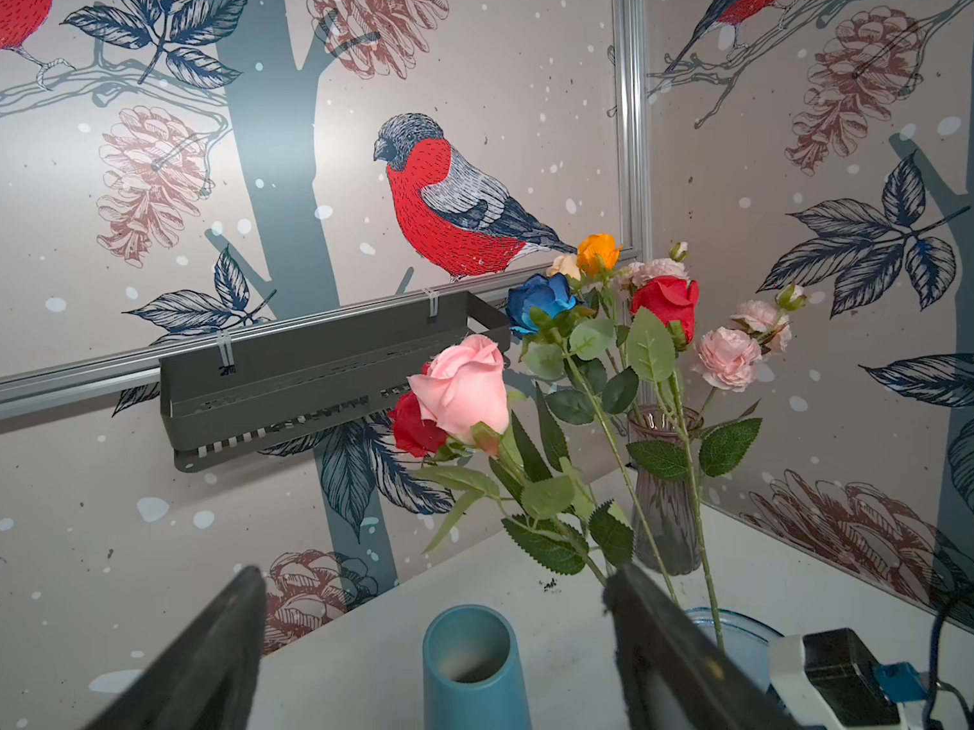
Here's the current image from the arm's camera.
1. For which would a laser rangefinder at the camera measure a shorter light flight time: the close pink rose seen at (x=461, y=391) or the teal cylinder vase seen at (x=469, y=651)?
the close pink rose
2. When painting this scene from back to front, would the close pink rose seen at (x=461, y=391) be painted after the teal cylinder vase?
yes
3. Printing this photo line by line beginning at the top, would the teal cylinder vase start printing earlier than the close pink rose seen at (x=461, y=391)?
no
